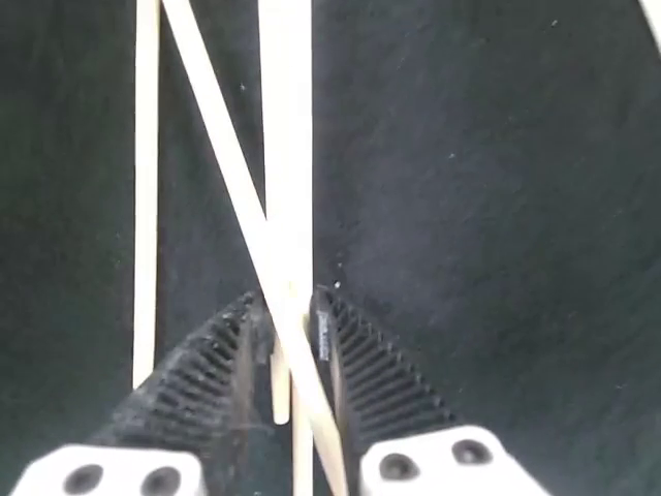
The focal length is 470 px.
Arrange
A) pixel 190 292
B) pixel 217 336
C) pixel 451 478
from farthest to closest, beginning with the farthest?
pixel 190 292
pixel 217 336
pixel 451 478

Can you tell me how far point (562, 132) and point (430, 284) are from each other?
0.07 metres

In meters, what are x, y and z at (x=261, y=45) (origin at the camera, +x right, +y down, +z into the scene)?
(-0.018, -0.055, 0.134)

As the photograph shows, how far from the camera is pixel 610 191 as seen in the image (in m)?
0.16

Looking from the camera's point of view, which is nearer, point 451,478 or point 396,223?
point 451,478

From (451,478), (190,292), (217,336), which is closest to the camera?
(451,478)

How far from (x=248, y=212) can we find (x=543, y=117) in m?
0.10

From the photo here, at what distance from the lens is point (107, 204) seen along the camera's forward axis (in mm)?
133

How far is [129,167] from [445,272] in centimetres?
10.1

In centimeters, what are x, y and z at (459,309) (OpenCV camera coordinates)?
(4.5, 2.3, 15.6)

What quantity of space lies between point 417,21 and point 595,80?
0.06 meters

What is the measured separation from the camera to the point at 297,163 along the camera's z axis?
0.451 feet

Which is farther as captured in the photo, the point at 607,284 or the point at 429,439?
the point at 607,284

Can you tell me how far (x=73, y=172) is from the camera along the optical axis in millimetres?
131

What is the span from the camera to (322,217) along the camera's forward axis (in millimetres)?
143

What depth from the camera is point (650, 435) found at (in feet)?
0.58

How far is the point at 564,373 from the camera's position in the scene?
16.7cm

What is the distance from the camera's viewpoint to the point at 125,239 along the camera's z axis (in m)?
0.14

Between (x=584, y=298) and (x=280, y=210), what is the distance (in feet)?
0.36

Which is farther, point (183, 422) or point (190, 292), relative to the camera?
point (190, 292)

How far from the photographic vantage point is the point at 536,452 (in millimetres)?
171

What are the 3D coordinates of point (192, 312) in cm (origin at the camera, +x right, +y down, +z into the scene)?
(-4.0, 2.2, 14.1)

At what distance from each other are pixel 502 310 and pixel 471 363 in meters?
0.02
